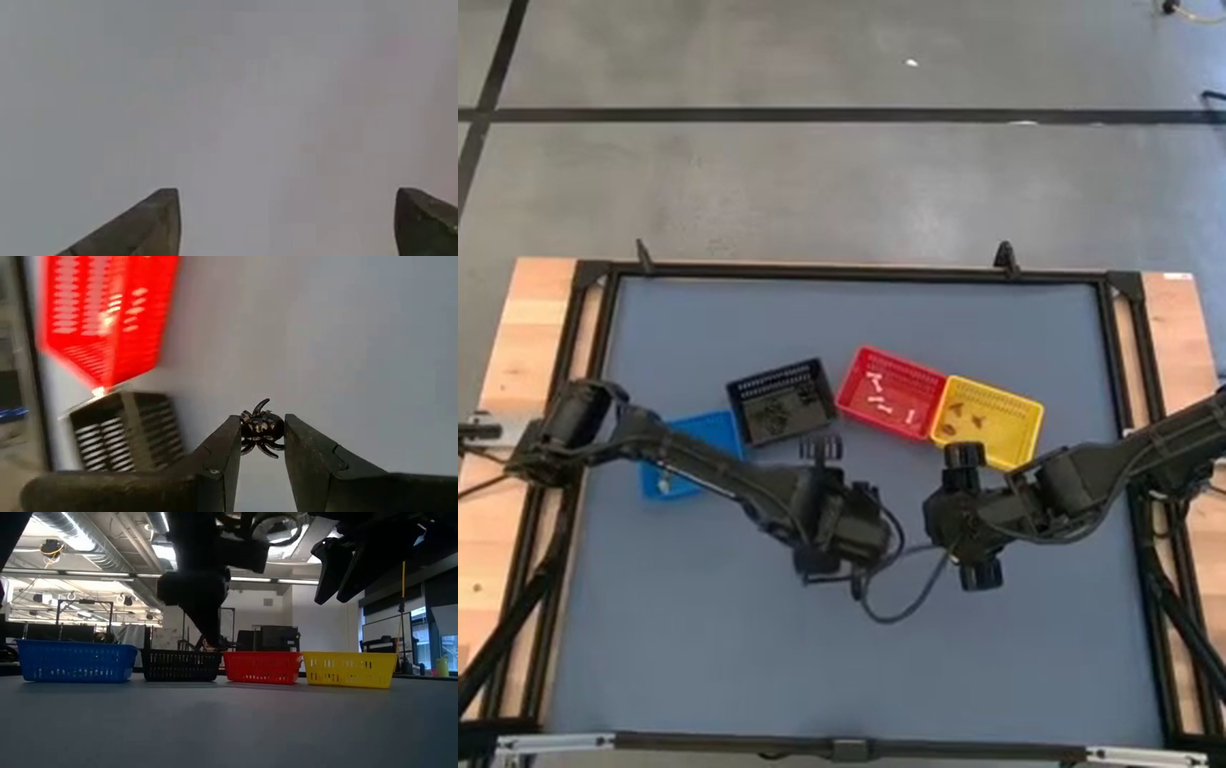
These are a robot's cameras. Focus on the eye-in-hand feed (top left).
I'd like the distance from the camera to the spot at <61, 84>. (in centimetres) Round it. Around 21 cm.
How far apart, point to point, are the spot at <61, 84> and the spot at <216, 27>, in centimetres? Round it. Somewhere around 8 cm.
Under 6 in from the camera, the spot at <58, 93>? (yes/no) No
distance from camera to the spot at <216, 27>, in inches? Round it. That's 9 in.
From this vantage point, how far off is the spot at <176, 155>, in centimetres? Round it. Roughly 22 cm from the viewpoint.
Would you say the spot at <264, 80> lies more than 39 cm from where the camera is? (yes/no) No
